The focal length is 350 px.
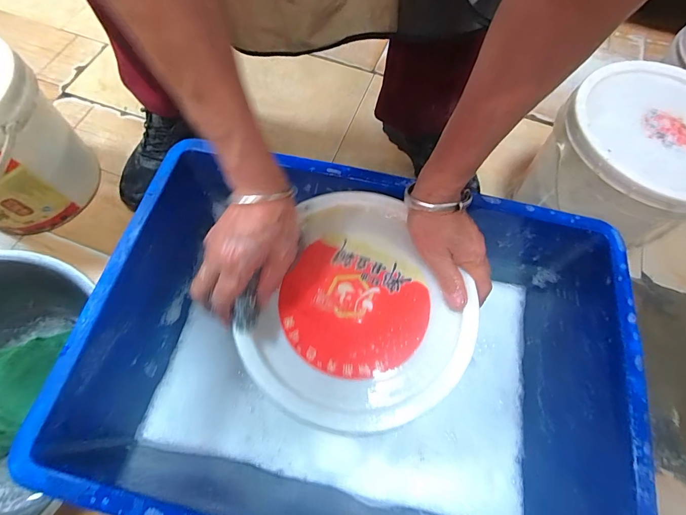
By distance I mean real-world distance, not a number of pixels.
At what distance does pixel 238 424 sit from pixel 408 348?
0.266 metres

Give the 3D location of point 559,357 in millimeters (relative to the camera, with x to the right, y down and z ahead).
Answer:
(259, 120, 420)

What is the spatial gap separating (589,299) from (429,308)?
19.8 cm

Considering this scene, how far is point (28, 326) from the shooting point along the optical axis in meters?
0.544

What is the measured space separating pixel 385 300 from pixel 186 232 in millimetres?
278

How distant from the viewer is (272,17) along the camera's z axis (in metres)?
0.419

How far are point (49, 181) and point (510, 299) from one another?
2.442 feet

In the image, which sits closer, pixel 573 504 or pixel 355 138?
pixel 573 504

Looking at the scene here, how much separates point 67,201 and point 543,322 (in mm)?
775

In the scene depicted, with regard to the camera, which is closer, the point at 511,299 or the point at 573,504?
the point at 573,504

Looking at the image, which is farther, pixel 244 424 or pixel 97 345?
pixel 244 424

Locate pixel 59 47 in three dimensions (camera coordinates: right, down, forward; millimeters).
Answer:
(-666, -494, 826)

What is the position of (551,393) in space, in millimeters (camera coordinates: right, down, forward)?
(251, 164, 422)

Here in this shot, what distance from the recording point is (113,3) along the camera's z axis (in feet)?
0.717

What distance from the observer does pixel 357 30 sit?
0.473m

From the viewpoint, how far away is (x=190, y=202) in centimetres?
45.1

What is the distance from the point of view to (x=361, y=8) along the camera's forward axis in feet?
1.478

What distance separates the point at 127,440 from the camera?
420 mm

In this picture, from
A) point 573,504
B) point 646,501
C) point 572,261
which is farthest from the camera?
point 572,261

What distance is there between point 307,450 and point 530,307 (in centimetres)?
37.0

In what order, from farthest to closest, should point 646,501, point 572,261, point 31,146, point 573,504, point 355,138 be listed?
point 355,138
point 31,146
point 572,261
point 573,504
point 646,501

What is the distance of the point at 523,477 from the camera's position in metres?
0.440

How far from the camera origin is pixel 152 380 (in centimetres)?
44.5
